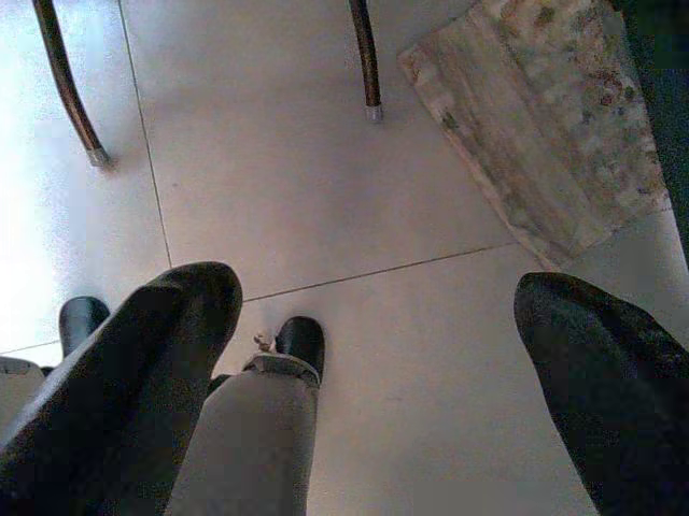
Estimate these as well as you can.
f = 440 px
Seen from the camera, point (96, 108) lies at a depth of 62.1 centimetres.
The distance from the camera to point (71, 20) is 62.0 centimetres.
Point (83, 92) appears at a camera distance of 61.8 centimetres.
